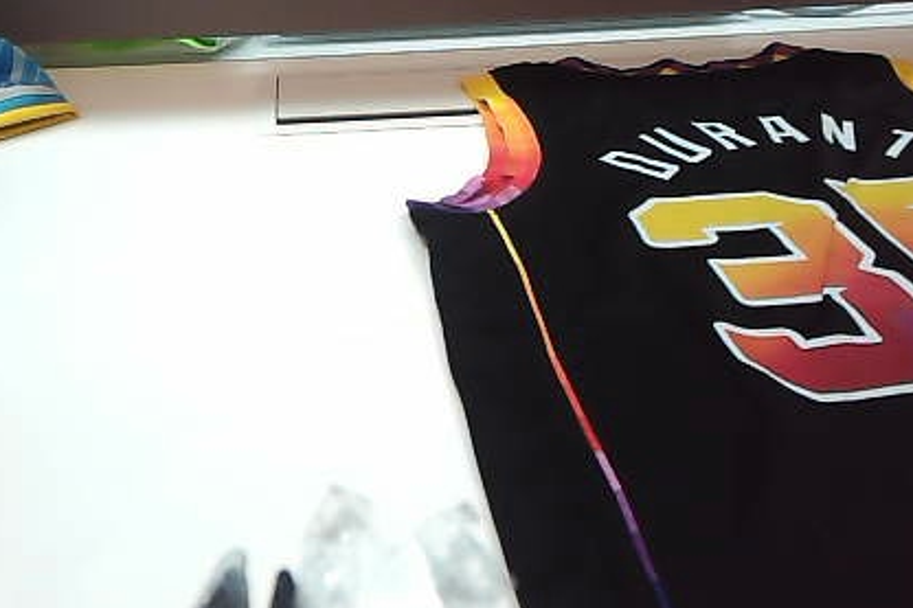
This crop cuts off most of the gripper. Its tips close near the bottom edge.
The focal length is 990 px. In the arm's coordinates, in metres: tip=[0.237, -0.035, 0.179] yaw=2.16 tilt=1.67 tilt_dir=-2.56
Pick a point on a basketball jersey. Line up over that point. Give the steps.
Basketball jersey: pixel (740, 286)
Going straight down, the gripper lands: below the image
Gap right in the image ~ 0.174 m
Gap up in the image ~ 0.327 m
Image right, in the arm's axes = (cos(yaw), sin(yaw)) = (cos(2.16), sin(2.16)) = (-0.556, 0.831)
Image up, in the arm's axes = (-sin(yaw), cos(yaw)) = (-0.831, -0.556)
Move = gap right * image right + gap up * image up = 0.174 * (-0.556, 0.831) + 0.327 * (-0.831, -0.556) = (-0.368, -0.037) m
Target = tip + move = (0.237, -0.035) + (-0.368, -0.037) = (-0.131, -0.072) m
Length of the move = sqrt((-0.368)**2 + (-0.037)**2) = 0.370 m
Lined up before moving (within 0.02 m)? 0.370 >= 0.02, so no
